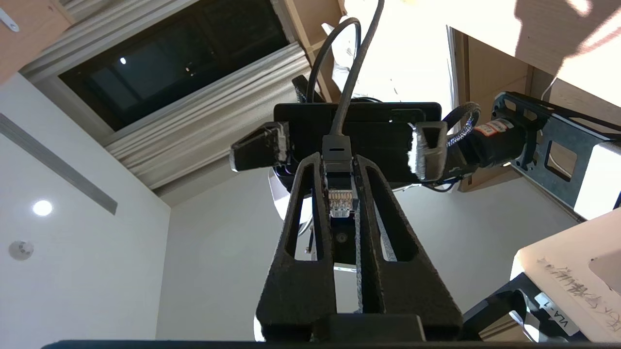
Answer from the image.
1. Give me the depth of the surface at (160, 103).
2.63m
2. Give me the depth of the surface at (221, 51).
2.49m
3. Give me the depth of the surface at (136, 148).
2.53m
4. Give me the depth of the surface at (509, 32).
0.48m
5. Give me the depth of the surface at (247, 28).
2.43m
